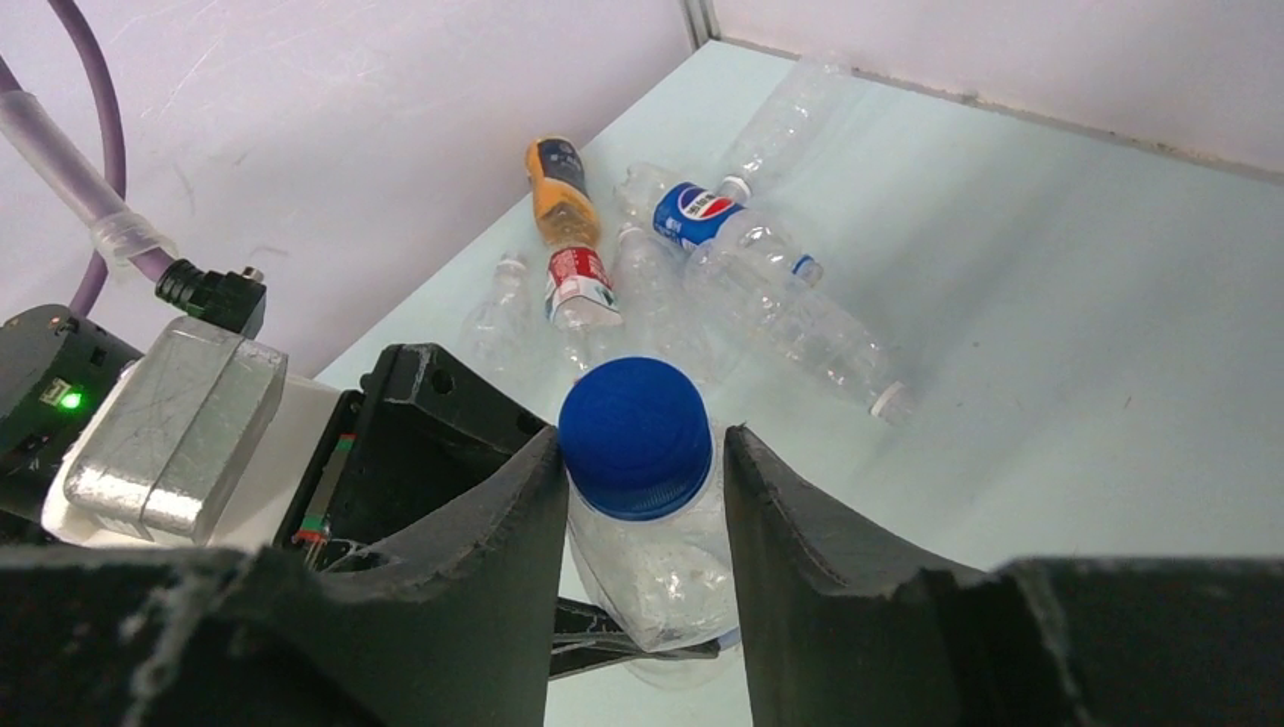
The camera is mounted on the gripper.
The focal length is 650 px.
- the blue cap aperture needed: 3 cm
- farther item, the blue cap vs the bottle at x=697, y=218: The bottle
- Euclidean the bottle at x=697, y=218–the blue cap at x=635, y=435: 50 cm
